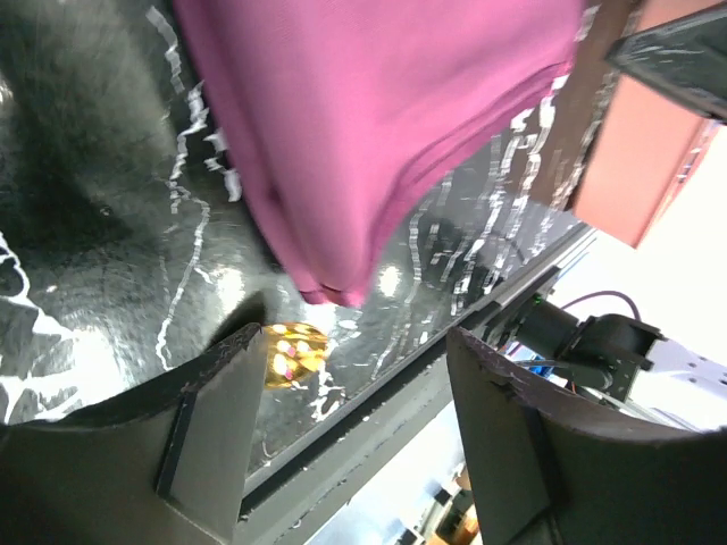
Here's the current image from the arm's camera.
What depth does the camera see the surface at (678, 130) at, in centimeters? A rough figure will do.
38cm.
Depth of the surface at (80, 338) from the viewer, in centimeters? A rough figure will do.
13cm.
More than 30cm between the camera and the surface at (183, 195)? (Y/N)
N.
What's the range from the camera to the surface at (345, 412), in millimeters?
328mm.
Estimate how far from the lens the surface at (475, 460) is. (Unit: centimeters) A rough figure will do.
11cm.
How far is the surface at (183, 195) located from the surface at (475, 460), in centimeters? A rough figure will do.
11cm.
